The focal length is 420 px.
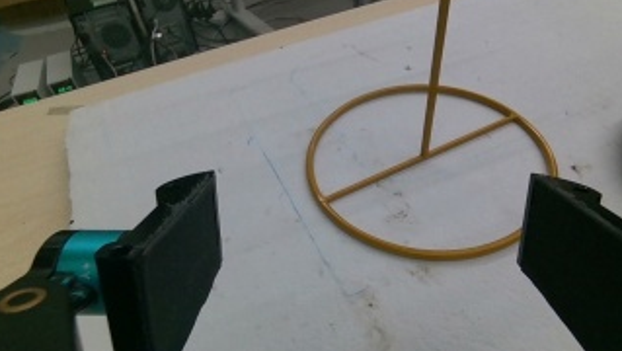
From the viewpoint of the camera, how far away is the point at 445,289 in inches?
8.20

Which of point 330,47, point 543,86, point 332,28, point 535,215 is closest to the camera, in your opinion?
point 535,215

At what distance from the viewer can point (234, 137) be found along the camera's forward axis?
0.309 meters

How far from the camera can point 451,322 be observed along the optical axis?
0.644 ft

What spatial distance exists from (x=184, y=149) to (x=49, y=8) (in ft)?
7.619

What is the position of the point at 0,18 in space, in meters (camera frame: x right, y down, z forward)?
(-1.563, -0.794, 2.182)

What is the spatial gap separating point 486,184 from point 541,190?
16.9 cm

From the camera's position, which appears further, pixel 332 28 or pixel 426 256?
pixel 332 28

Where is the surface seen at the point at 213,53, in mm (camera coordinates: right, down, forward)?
(-98, -123, 431)

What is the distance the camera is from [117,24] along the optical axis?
128.0 centimetres

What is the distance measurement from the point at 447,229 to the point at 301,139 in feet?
0.396

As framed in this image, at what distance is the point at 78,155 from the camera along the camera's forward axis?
0.313 m

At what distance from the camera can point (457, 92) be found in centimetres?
31.7

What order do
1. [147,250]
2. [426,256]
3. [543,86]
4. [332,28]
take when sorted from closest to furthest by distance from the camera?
1. [147,250]
2. [426,256]
3. [543,86]
4. [332,28]

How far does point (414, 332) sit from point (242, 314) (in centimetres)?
8.3

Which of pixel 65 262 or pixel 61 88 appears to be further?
pixel 61 88

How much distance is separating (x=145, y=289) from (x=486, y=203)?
0.218m

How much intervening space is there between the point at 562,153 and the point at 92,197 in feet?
1.011

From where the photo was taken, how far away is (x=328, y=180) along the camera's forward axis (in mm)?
270

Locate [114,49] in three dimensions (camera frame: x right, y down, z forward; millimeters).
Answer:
(-602, -386, 1315)

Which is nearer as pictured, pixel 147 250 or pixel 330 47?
pixel 147 250

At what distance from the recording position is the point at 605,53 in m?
0.346

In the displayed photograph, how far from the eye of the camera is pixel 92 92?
400 millimetres
